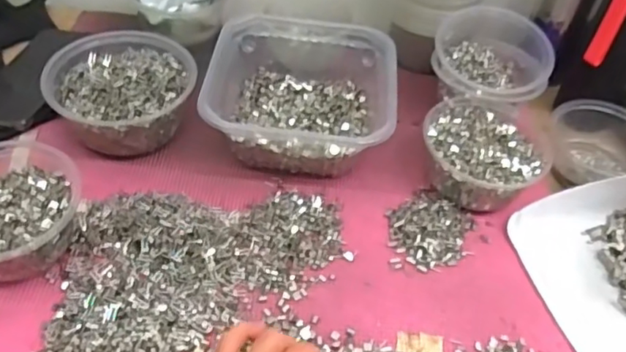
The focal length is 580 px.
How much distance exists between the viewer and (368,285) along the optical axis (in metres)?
0.476

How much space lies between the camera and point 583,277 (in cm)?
49.8

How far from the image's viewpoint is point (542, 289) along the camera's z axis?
19.12 inches

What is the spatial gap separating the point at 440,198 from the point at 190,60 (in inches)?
10.64

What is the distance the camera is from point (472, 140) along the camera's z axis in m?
0.522

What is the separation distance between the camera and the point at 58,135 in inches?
21.96

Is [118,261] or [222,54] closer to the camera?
[118,261]

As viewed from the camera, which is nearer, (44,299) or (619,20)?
(44,299)

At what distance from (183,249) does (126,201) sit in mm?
76

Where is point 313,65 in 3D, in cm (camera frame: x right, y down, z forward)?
(0.0, -12.4, 64.4)

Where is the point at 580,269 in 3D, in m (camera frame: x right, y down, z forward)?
(0.233, 0.082, 0.503)

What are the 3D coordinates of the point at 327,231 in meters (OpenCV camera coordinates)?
(0.013, 0.048, 0.503)

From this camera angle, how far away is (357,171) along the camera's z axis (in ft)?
1.828

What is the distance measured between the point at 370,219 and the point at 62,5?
1.581 feet

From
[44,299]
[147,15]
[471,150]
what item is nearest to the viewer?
[44,299]

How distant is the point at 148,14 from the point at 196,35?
5.5 centimetres

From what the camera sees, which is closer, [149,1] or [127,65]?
[127,65]

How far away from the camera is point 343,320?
45.2cm

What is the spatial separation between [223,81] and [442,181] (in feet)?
0.724

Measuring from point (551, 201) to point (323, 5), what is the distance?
12.84 inches

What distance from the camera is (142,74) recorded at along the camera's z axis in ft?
1.750

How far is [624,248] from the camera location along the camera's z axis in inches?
19.88

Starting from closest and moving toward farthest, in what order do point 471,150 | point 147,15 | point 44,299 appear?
point 44,299 < point 471,150 < point 147,15
